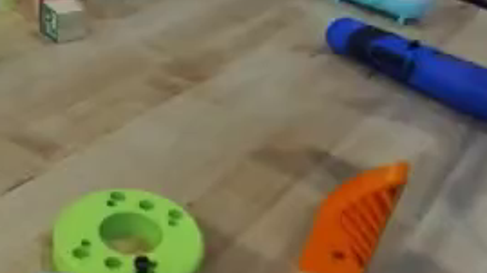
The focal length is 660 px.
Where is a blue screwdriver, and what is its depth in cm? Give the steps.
Location: (426, 67)
Opposite edges: (421, 93), (439, 51)
Apparent size = sqrt((439 - 421)**2 + (93 - 51)**2) = 46 px
True size ~ 4.3 cm
Distance from the camera = focal length * true size / apparent size = 660 * 4.3 / 46 = 61.7 cm
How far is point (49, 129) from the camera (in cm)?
49.3
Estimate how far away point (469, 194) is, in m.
0.527
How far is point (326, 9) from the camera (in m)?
0.798
